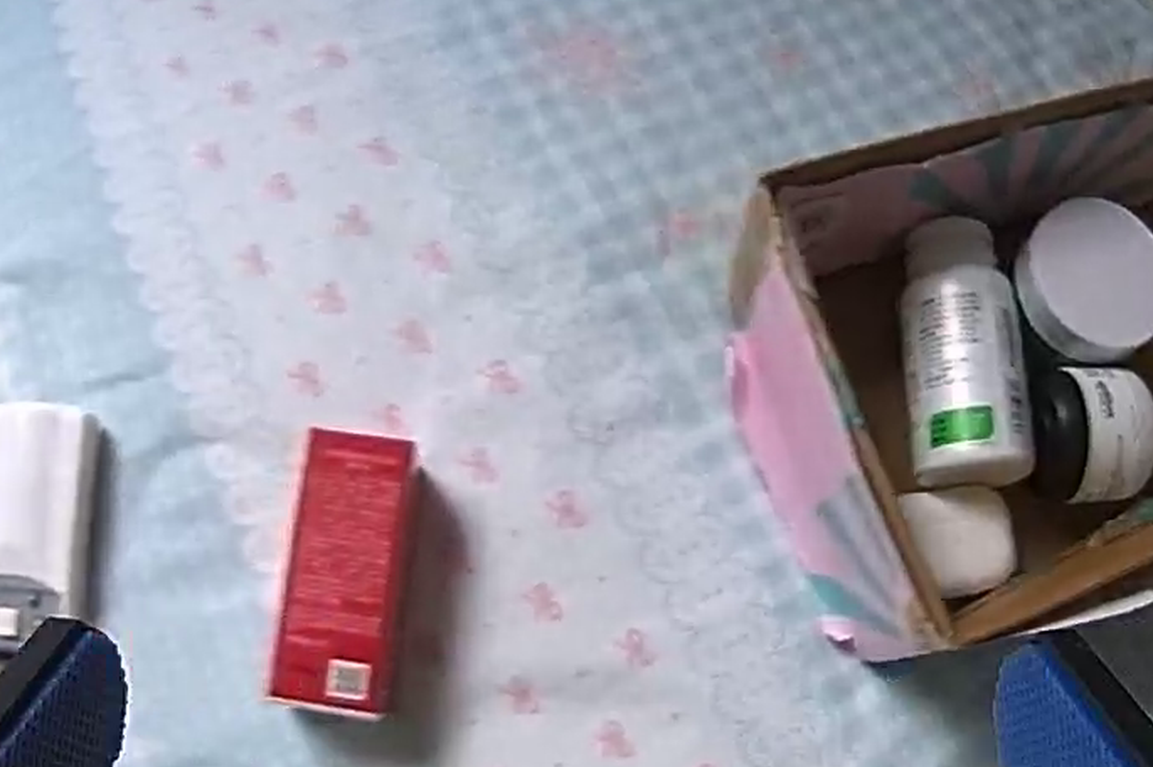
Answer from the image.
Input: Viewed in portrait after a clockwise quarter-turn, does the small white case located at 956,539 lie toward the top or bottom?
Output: Bottom.
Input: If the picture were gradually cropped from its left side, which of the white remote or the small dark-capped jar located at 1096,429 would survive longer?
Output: The small dark-capped jar.
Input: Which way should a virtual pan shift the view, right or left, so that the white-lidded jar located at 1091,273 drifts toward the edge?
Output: Left.
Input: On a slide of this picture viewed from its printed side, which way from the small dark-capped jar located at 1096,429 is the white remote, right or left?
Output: Left.
